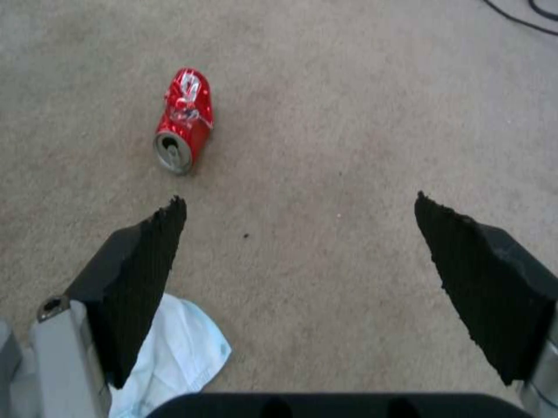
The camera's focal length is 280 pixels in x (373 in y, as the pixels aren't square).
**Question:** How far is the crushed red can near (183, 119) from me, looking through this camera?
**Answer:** around 39.4 cm

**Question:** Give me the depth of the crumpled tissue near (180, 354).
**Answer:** around 27.2 cm

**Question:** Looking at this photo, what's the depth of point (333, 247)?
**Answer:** around 36.2 cm

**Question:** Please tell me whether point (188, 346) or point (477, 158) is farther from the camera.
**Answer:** point (477, 158)

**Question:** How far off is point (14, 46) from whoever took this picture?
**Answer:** around 51.8 cm

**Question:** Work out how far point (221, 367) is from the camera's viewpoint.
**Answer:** around 27.3 cm

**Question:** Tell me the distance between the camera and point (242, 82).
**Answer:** around 52.7 cm

